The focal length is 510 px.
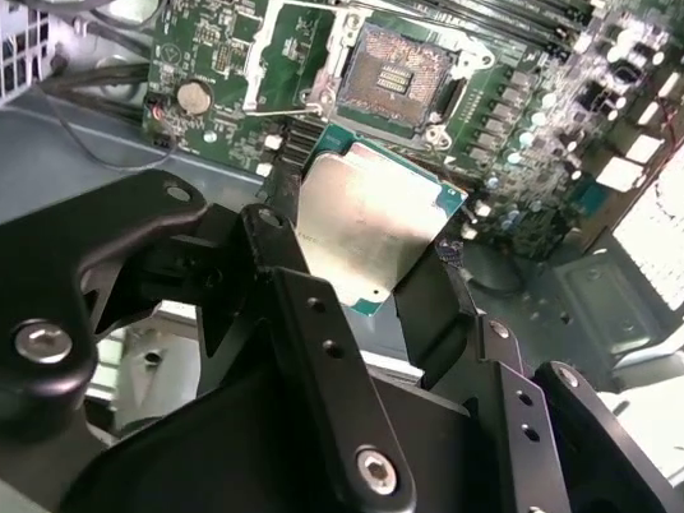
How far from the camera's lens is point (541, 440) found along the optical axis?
8.7cm

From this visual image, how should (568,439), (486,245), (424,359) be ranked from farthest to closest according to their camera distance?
(486,245), (424,359), (568,439)

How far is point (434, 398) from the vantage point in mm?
95

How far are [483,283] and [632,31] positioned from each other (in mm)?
171

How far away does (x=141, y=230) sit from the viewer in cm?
9.0

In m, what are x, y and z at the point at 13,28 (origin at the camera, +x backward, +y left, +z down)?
(-0.257, 0.173, -0.120)

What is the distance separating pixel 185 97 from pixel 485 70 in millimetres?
183

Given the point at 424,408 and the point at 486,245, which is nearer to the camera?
the point at 424,408

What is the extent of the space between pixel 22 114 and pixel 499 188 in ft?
1.034

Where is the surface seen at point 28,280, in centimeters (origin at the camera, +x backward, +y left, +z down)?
(-6.7, 4.3, 0.3)

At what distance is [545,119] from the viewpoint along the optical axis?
0.322 meters

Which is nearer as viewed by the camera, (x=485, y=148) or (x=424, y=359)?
(x=424, y=359)

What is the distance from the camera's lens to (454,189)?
145mm

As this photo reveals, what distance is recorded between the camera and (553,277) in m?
0.333

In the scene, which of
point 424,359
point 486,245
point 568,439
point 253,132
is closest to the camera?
point 568,439

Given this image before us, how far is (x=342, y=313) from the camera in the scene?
0.295 ft

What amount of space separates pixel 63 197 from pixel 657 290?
326mm

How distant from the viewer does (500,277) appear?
353 mm

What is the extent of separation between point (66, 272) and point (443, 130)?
0.288 metres

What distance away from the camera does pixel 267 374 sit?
0.079 meters

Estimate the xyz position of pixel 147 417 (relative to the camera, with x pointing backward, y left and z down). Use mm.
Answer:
(-388, 152, 126)

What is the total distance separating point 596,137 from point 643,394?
0.541 feet
